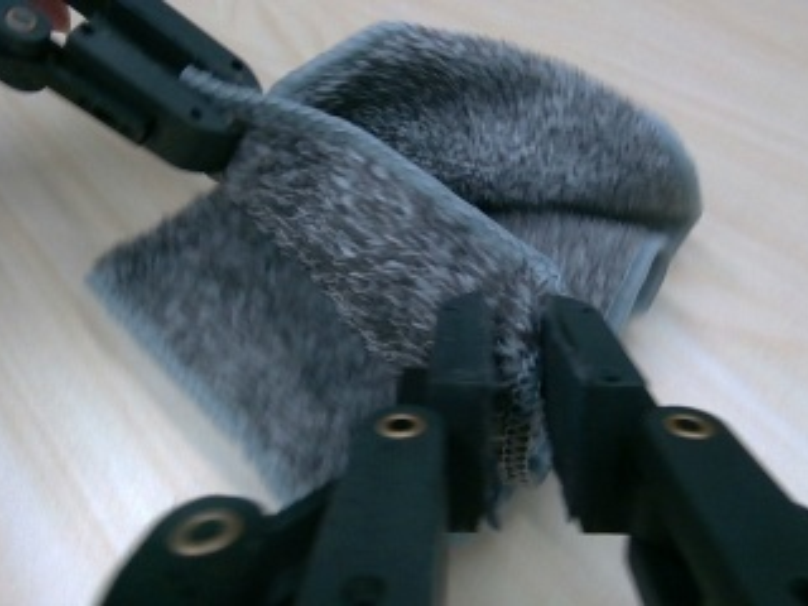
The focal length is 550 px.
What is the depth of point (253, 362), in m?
0.145
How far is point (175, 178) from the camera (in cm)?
21.8
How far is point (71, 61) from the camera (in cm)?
12.3
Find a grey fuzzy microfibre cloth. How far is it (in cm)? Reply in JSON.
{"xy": [468, 135], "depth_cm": 15.3}
